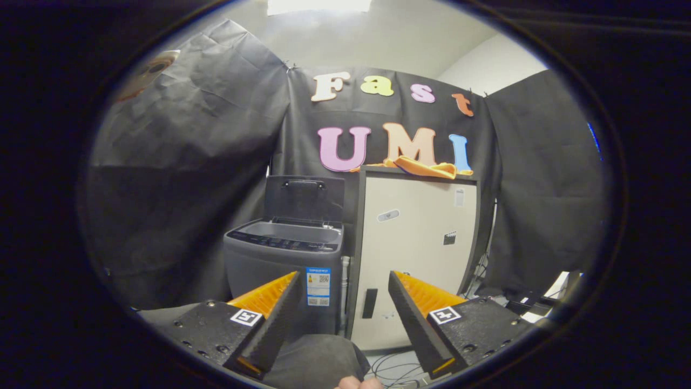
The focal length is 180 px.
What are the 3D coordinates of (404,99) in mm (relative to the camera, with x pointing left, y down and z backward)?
(-362, -763, -926)

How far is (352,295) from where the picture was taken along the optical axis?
0.409 metres

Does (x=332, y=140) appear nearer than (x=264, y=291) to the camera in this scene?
No

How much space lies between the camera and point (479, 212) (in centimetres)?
40.5

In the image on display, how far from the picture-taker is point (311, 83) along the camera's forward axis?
940mm

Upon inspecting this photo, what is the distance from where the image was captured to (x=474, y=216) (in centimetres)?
40.4

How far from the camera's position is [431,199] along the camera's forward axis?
1.314ft

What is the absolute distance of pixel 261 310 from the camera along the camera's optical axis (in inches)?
2.96

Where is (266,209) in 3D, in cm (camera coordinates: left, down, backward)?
(34.9, 4.0, -69.7)

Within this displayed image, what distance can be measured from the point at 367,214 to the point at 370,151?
0.643 m

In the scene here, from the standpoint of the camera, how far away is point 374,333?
41.4 cm

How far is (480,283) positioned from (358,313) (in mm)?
1178

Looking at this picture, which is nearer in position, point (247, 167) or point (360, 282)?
point (360, 282)

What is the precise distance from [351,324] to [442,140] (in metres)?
1.145

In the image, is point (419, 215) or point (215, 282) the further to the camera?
point (215, 282)

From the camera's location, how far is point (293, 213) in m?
0.698

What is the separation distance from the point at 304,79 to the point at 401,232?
1.282m

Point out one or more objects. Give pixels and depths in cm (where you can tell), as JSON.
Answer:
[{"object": "pale cabinet", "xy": [415, 243], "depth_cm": 40.4}, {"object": "washing machine", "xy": [283, 270], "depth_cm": 37.2}, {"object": "ceiling", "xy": [378, 37]}]
